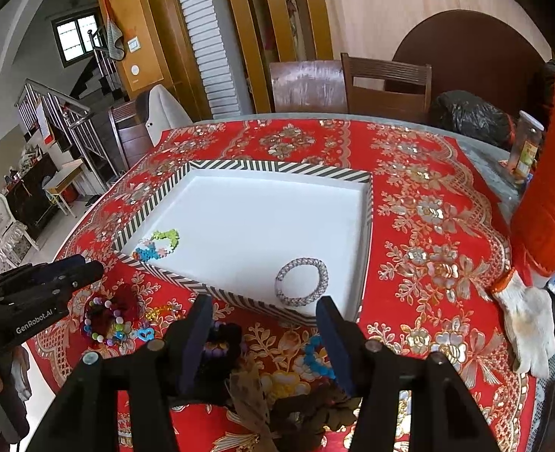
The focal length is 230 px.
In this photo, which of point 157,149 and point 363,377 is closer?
point 363,377

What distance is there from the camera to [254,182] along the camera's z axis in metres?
0.388

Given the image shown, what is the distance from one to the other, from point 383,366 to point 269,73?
1.251 metres

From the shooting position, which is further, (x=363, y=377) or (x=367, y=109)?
(x=367, y=109)

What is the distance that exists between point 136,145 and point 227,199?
3.382ft

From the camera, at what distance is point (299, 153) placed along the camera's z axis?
1.488 ft

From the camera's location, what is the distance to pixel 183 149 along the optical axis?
569 millimetres

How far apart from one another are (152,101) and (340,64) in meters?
0.857

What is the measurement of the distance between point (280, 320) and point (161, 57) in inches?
53.07

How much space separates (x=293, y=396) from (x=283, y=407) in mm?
25

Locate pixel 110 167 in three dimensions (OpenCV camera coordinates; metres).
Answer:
(-1.764, -0.661, 1.961)

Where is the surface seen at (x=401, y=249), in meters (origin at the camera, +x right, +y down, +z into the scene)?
(0.156, 0.027, 0.260)

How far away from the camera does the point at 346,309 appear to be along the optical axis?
0.708ft

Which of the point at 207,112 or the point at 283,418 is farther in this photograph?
the point at 207,112

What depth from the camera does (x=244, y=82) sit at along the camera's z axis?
114.9cm

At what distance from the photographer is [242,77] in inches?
44.22

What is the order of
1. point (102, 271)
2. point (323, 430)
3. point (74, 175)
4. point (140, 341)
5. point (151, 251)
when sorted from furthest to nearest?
point (74, 175)
point (151, 251)
point (140, 341)
point (102, 271)
point (323, 430)

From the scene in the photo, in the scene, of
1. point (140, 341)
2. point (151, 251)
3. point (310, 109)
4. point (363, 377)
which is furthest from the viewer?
point (310, 109)

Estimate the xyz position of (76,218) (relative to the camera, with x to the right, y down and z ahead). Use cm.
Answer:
(-227.4, -12.7, 190.9)

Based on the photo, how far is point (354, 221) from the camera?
30.0 cm

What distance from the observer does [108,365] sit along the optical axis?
0.185 feet

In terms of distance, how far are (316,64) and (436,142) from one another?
663 millimetres

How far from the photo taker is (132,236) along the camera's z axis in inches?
12.28
